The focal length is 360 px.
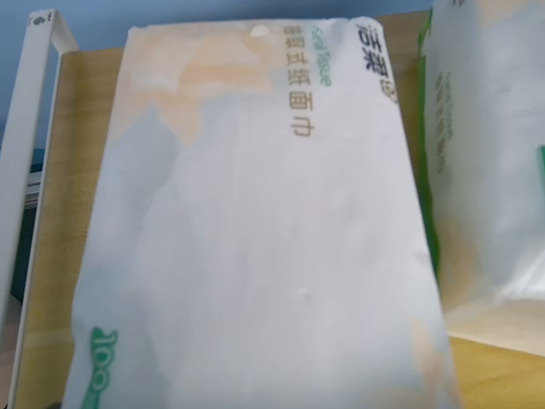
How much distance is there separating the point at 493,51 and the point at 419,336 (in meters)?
0.08

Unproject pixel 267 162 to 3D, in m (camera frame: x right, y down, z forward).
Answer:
(-0.001, -0.009, 0.086)

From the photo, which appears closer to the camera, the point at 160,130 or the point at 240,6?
the point at 160,130

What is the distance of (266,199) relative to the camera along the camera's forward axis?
8.2cm

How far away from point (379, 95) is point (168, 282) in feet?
0.23

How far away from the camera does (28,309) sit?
0.12 meters

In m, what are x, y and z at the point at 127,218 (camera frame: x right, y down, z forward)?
(-0.032, 0.003, 0.077)

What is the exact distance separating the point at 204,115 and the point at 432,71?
0.09m

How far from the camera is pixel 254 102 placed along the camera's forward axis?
0.304ft

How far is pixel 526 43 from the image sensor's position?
0.341 ft

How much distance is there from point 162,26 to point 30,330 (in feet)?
0.34

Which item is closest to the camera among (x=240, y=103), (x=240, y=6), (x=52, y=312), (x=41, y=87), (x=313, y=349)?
(x=313, y=349)

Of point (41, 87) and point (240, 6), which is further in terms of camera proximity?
point (240, 6)

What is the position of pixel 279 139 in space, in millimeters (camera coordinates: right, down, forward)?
(1, -15, 89)

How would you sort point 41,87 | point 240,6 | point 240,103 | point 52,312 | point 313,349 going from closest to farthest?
point 313,349, point 240,103, point 52,312, point 41,87, point 240,6

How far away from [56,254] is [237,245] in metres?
0.09

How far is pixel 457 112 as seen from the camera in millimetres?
112

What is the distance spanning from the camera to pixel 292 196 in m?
0.08

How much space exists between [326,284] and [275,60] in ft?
0.19

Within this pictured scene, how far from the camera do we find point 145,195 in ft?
0.26

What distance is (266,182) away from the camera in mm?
84

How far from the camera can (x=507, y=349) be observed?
0.12 metres

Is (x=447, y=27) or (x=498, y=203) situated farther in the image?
(x=447, y=27)
